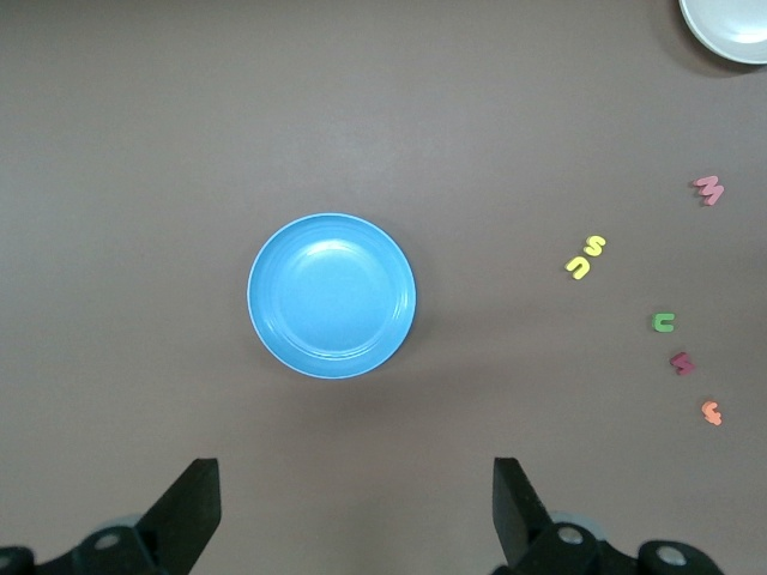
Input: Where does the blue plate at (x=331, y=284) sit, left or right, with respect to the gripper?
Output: Pretty sure it's left.
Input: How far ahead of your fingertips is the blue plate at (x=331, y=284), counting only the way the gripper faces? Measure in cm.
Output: About 40.2 centimeters.
